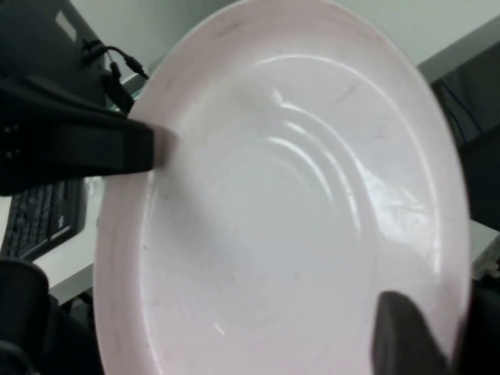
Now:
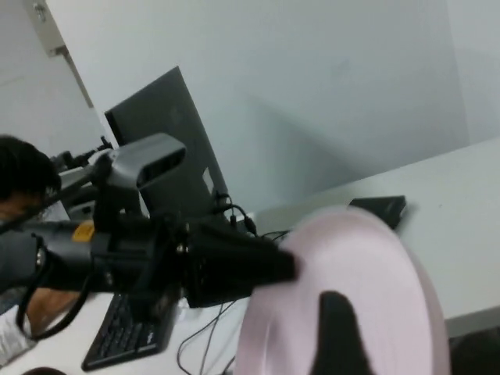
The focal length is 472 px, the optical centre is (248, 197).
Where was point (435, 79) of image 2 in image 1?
out of view
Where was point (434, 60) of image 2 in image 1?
out of view
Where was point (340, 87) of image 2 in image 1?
out of view
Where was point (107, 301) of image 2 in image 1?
[9, 205]
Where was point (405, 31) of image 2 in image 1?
out of view
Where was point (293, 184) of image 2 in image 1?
[189, 26]
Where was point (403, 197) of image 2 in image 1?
out of view
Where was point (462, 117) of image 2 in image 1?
out of view
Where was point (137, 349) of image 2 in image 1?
[49, 237]
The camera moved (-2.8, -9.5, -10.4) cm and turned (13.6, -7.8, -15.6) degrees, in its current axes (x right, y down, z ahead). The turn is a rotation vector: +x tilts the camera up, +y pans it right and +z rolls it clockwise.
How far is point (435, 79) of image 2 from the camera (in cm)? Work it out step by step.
In image 1: out of view, so can't triangulate
Depth ~ 111.0 cm
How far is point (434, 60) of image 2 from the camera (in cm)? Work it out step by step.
In image 1: out of view, so can't triangulate
Depth ~ 109.1 cm
